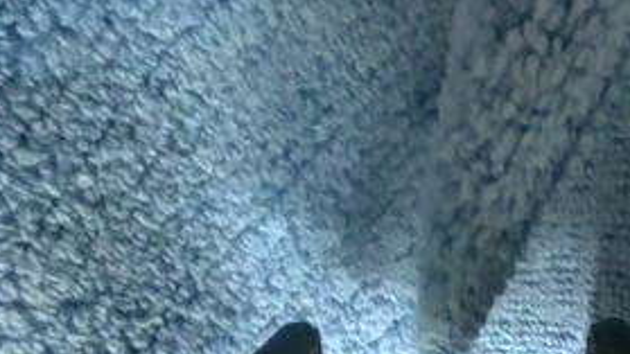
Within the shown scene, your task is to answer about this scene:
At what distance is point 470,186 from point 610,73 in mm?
23

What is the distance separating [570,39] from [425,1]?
19mm

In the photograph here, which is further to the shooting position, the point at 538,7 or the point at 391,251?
the point at 391,251

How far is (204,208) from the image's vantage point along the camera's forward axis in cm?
10.7

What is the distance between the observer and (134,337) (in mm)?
114

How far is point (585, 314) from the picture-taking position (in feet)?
0.330

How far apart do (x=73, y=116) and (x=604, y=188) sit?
0.071 m

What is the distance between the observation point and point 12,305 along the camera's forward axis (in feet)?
0.373

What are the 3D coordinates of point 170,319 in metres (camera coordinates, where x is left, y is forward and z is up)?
(0.020, 0.113, -0.020)

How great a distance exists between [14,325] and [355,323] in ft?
0.158

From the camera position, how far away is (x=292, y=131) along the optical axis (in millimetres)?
101

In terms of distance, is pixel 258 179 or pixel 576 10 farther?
pixel 258 179

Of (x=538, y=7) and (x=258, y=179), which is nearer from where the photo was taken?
(x=538, y=7)

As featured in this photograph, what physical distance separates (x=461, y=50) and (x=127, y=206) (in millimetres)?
51

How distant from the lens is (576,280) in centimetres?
10.0

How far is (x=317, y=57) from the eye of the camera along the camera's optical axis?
96mm

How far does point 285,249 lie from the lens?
108 millimetres

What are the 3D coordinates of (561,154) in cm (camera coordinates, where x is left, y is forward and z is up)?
(-3.2, 9.1, 0.3)

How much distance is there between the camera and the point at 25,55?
0.101 m

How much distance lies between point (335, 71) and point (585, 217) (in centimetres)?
3.9

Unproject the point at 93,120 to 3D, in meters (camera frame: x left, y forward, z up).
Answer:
(0.029, 0.104, 0.008)
